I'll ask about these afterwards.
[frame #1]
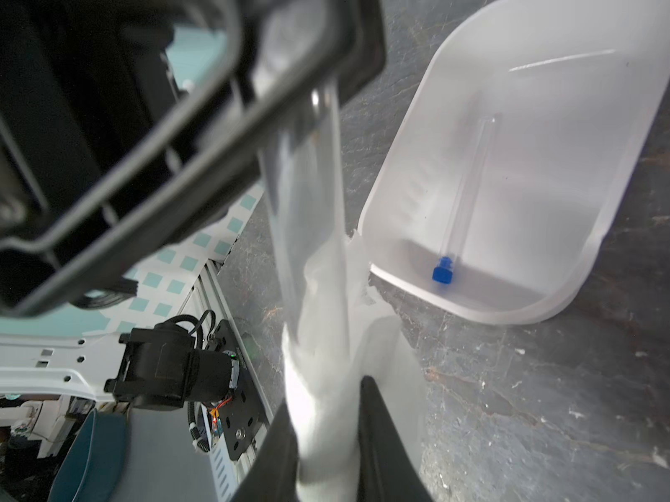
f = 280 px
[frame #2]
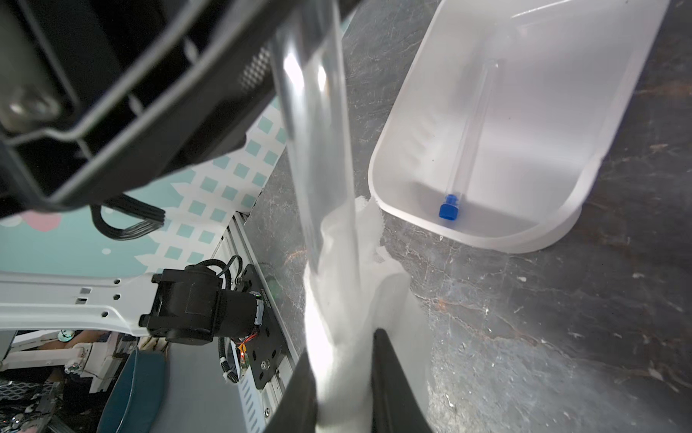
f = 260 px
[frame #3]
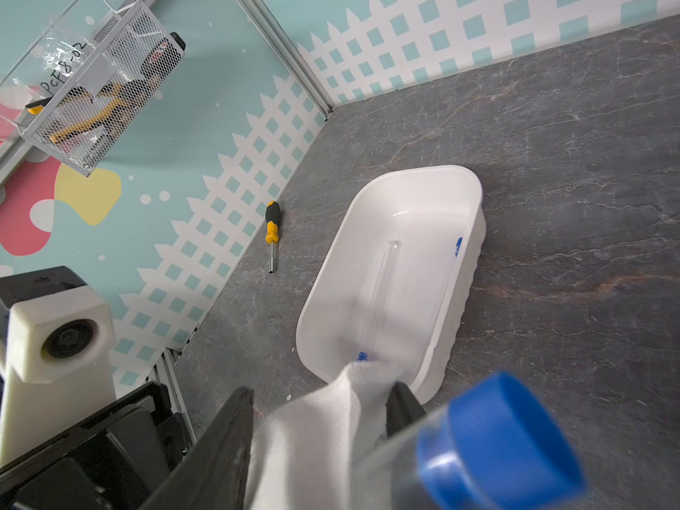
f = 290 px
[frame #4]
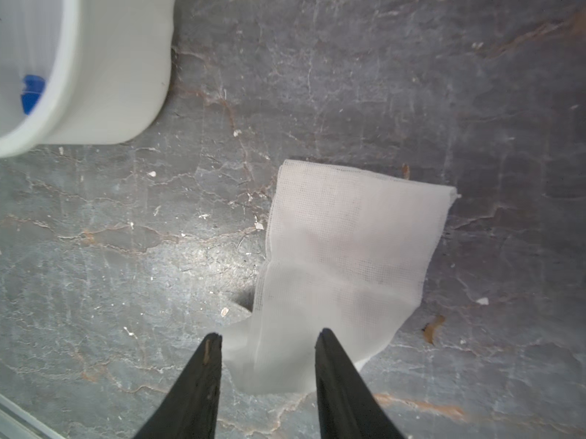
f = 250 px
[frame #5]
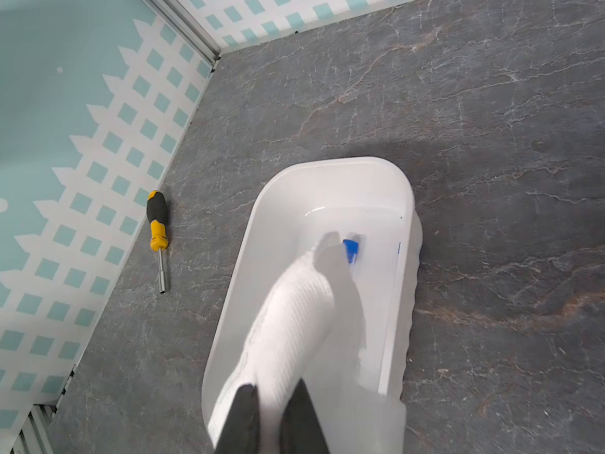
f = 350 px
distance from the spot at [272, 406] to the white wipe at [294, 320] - 1.9 cm
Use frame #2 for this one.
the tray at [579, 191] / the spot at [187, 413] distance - 66.5 cm
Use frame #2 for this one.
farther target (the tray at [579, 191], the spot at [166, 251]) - The spot at [166, 251]
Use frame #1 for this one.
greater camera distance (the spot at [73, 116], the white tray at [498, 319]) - The white tray at [498, 319]
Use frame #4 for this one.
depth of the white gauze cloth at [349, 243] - 13.0 cm
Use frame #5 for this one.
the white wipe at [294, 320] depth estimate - 9.2 cm
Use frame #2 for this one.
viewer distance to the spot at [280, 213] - 49.6 cm
